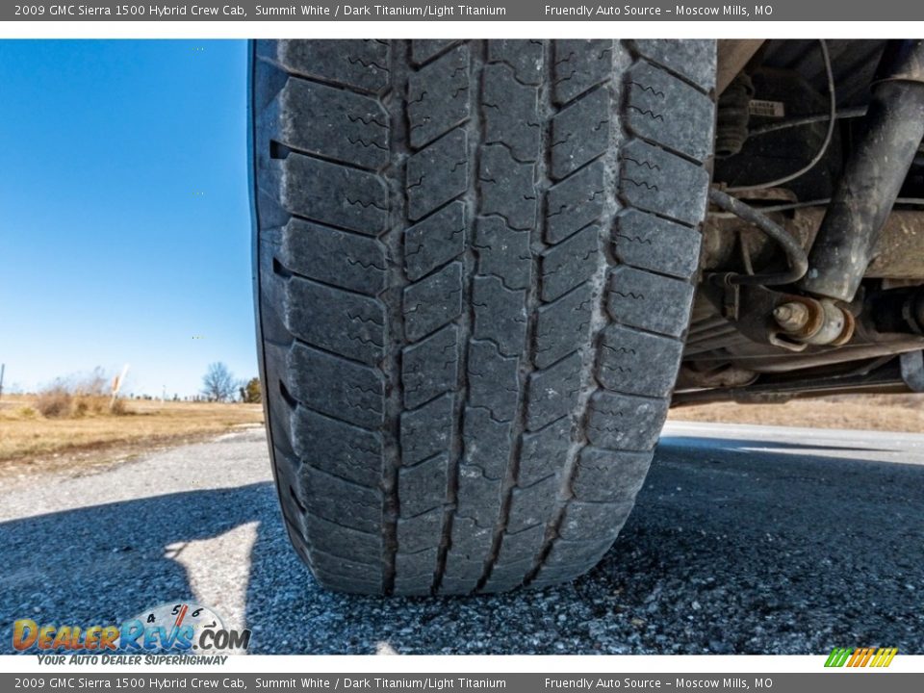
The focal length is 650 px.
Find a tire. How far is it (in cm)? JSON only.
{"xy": [474, 295], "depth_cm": 37.5}
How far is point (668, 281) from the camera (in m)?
0.41
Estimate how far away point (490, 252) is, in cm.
37.2
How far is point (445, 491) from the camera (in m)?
0.41
